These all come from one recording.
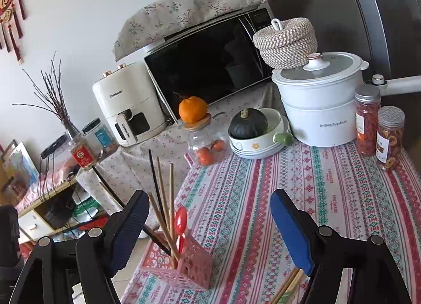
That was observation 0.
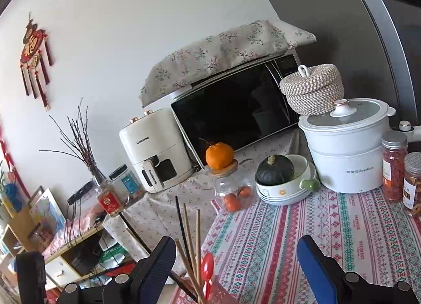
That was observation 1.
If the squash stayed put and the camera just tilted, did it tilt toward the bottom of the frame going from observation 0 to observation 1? No.
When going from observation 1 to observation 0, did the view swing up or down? Down.
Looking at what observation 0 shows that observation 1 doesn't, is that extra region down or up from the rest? Down.
